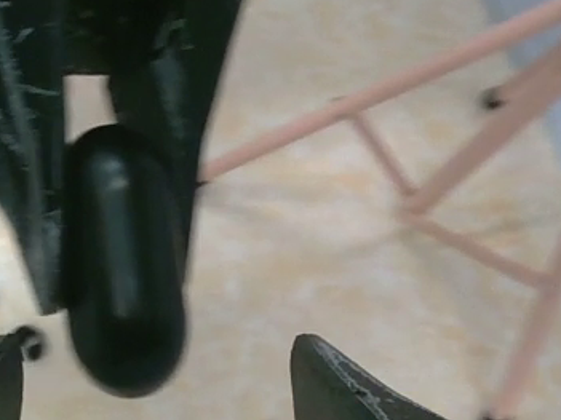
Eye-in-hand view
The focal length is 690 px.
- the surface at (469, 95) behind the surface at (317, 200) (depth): 10.4 cm.
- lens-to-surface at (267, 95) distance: 62.7 cm.
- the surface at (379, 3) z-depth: 71.8 cm.
